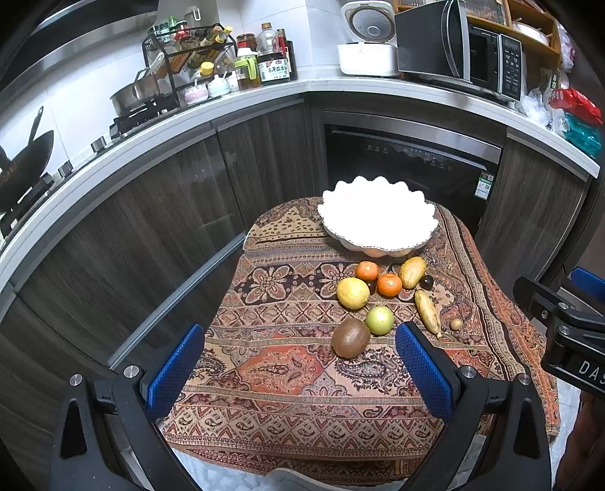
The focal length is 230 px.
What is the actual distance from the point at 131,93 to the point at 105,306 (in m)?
0.58

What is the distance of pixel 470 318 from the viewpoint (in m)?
0.35

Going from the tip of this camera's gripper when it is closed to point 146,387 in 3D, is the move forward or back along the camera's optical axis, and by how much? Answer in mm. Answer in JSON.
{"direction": "back", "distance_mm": 72}

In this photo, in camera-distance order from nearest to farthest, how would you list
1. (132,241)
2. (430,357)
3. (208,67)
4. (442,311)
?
(430,357), (442,311), (132,241), (208,67)

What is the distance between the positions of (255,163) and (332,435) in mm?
657

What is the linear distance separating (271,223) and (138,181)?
0.36 m

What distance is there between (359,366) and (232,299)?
0.28 metres

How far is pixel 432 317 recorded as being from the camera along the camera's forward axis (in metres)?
0.35

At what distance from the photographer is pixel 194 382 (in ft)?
0.98

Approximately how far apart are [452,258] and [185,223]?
64.0cm

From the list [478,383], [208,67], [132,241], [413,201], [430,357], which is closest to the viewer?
[478,383]

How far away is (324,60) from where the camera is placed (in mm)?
705

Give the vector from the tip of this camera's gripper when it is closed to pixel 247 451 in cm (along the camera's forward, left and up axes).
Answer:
(8.6, 6.7, -21.7)

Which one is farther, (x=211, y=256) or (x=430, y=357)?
(x=211, y=256)

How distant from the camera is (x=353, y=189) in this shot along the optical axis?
1.984ft

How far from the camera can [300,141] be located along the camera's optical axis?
735 mm

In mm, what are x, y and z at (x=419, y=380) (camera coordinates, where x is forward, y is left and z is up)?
(82, -52, -54)

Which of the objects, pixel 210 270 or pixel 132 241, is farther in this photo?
pixel 210 270

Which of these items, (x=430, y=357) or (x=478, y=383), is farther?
(x=430, y=357)

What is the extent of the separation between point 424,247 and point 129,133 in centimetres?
83.1

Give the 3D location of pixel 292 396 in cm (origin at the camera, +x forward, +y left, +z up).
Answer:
(30.8, 1.1, -21.0)

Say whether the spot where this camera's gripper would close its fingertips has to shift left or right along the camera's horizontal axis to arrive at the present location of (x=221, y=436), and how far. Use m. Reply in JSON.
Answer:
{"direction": "left", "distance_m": 0.106}

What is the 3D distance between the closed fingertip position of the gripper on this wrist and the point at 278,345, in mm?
276

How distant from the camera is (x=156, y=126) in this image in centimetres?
33.9

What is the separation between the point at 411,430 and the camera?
0.24m

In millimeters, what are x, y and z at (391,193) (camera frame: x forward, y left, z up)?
(587, -252, 174)

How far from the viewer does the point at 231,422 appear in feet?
0.82
